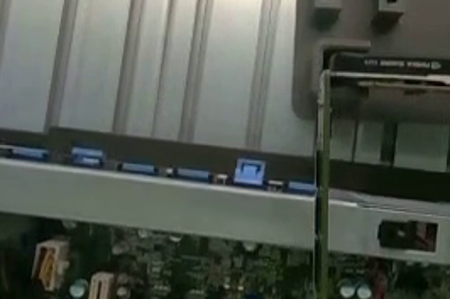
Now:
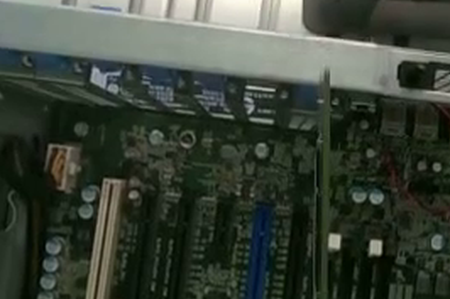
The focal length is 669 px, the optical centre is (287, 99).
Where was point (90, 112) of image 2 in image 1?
hidden
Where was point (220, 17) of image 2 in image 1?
[209, 104]
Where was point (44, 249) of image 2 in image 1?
out of view
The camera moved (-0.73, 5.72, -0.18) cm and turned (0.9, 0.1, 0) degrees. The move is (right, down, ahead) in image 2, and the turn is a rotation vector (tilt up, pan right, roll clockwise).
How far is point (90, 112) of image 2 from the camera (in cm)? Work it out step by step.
Same point in image 1: hidden, so can't triangulate
Depth by eye ≈ 36.8 cm
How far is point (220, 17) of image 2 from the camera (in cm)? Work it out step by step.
Same point in image 1: (209, 104)
Lens distortion: small
With the camera's turn undone = (209, 104) rotated by (-0.9, -0.1, 0) degrees = (208, 115)
Disparity in y = 115 − 17 = 98 px
Pixels from centre = 115 − 99 = 16 px
Depth = (focal length × move down − pixels from centre × move ahead) ÷ disparity = (669 × 5.72 − 16 × (-0.18)) ÷ 98 = (3826.68 − (-2.88)) ÷ 98 = 3829.56 ÷ 98 = 39.1 cm
